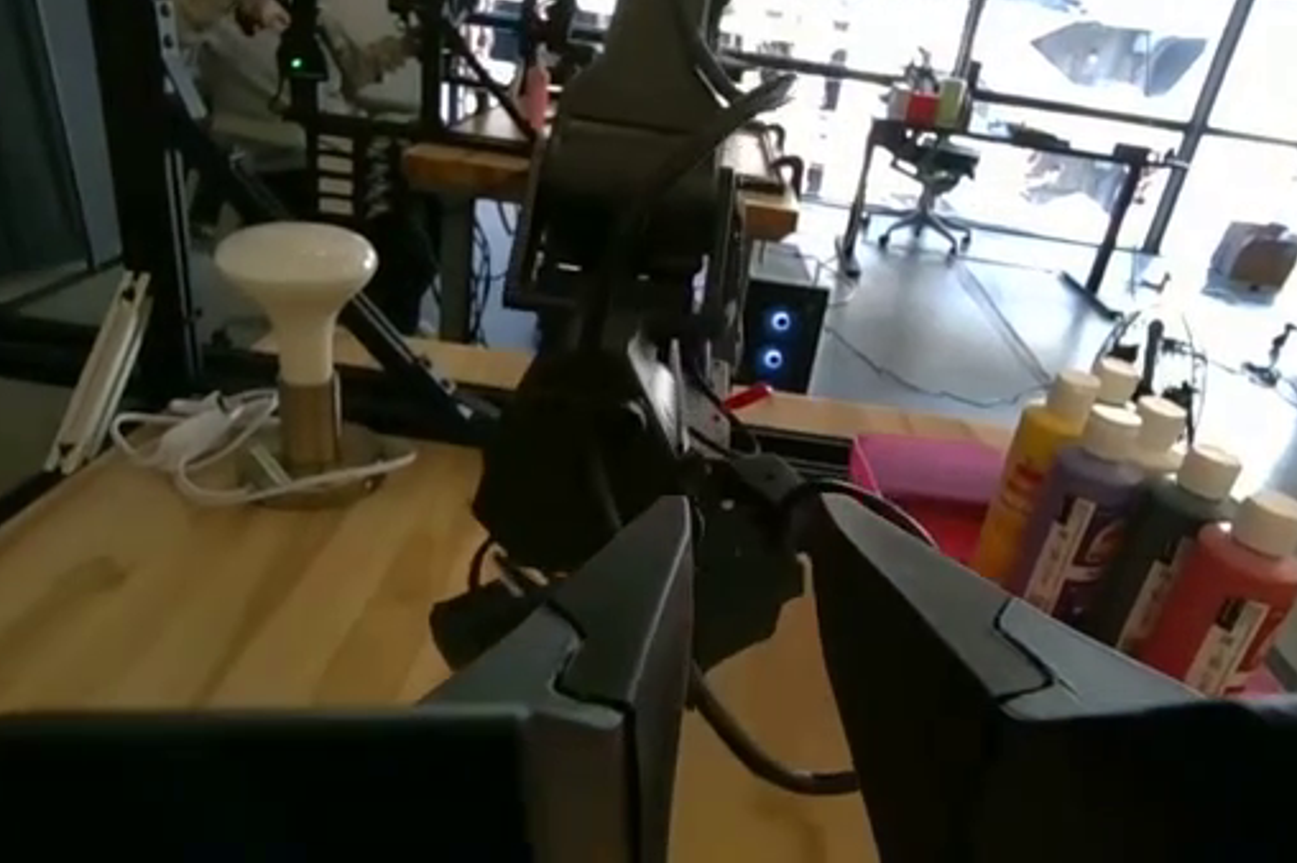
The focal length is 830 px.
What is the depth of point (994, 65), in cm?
403.9
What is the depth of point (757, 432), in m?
0.697
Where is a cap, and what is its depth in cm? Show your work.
Position in the image: (1270, 522)
Edges: (1259, 549), (1282, 492)
Size in pixels = sqrt((1282 - 1259)^2 + (549 - 492)^2) = 61 px
Physical size ≈ 3.1 cm
Depth = focal length * physical size / size in pixels = 830 * 3.1 / 61 = 42.2 cm
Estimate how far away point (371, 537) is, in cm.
54.2
